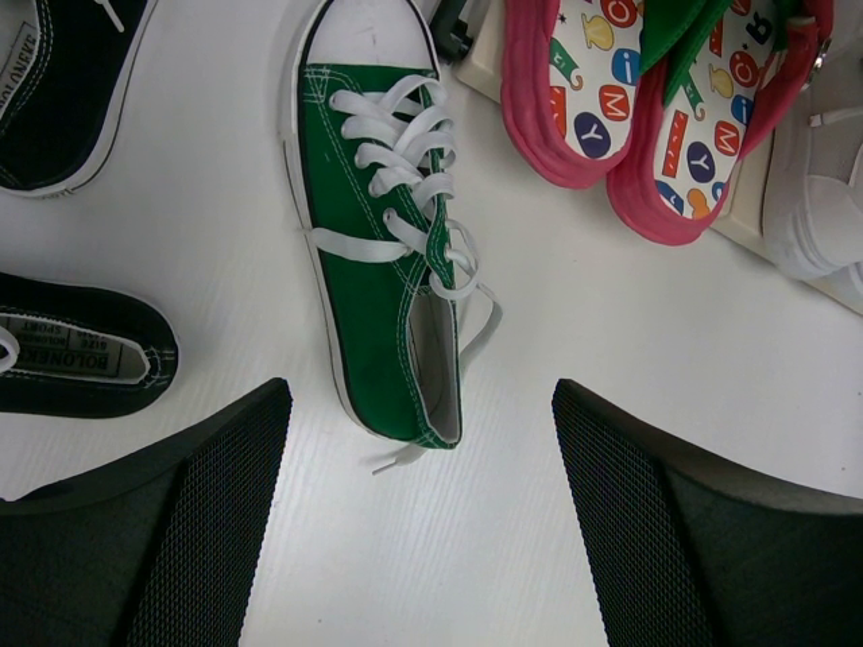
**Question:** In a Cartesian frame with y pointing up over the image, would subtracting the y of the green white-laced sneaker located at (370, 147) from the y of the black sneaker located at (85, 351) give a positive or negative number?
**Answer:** Negative.

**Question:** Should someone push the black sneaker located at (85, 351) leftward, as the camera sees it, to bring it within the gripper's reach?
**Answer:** No.

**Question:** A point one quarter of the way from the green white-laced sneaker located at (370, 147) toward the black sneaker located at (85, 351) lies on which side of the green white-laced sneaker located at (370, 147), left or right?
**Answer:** Left.

